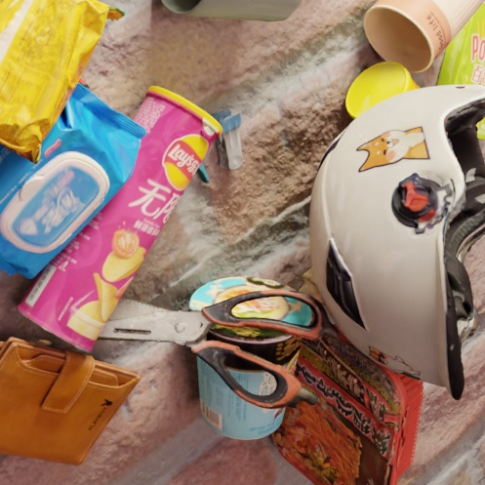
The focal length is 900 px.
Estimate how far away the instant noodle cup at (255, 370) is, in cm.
82.7
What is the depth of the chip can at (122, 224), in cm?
72.9
